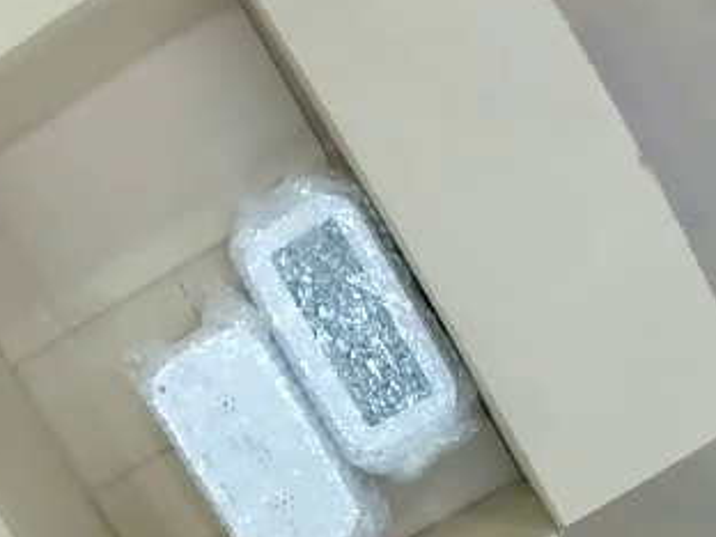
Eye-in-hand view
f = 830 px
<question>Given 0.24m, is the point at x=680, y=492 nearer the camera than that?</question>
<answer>no</answer>
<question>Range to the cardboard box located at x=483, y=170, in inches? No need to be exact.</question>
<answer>around 15in</answer>
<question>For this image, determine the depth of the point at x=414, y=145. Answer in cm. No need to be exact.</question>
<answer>around 39cm</answer>
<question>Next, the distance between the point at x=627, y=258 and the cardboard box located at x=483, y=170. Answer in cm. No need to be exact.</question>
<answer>around 8cm</answer>
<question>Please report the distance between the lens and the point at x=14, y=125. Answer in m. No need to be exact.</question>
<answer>around 0.47m</answer>
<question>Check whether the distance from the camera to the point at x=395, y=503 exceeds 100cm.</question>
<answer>no</answer>
